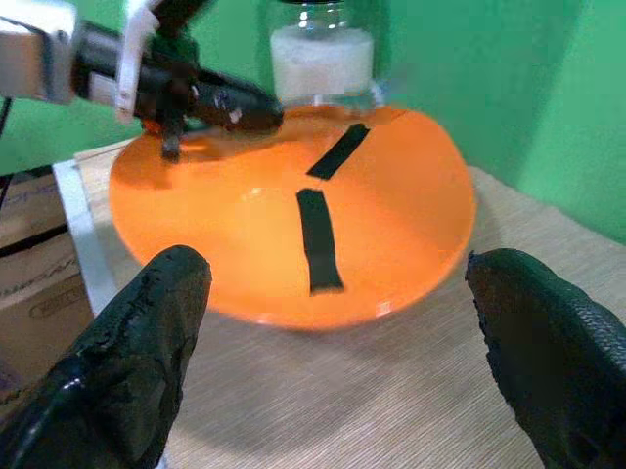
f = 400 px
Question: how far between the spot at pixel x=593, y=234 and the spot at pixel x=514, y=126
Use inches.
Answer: About 4.0 in, straight-line.

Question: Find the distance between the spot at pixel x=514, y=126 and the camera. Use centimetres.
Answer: 32.0 cm.

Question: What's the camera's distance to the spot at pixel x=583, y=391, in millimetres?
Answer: About 61 mm from the camera.

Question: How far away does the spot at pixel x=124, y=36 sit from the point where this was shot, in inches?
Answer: 8.8 in from the camera.

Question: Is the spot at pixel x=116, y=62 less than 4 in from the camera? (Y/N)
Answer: N

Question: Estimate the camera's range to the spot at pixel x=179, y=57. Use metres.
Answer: I'd say 0.242 m.

